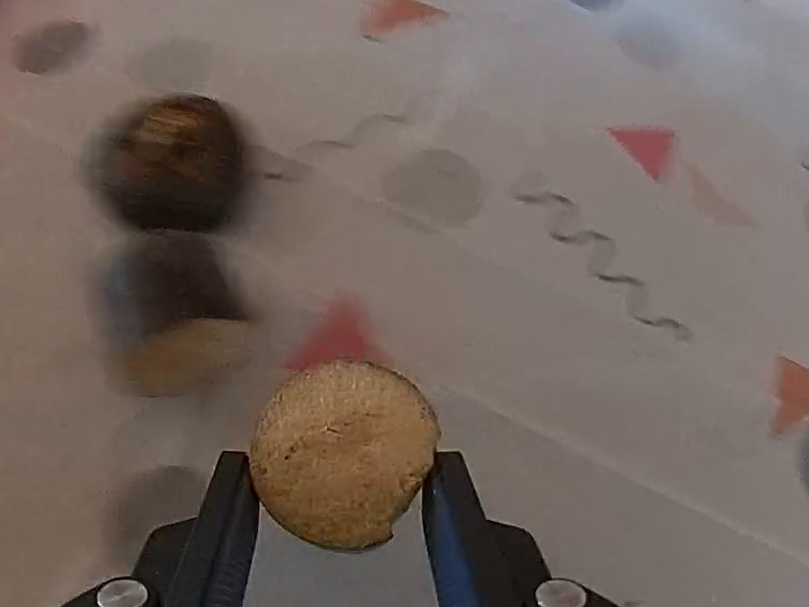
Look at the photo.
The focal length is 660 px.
### Q: distance between the round tan slice @ column 343, row 443 and the dark round fruit @ column 170, row 167?
(a) 6.5 inches
(b) 3.9 inches
(b)

### To grasp the round tan slice @ column 343, row 443, what opening width is needed?
1.2 inches

### Tell me which of the dark round fruit @ column 170, row 167 and the round tan slice @ column 343, row 443 sits nearer to the lens.
(a) the round tan slice
(b) the dark round fruit
(a)

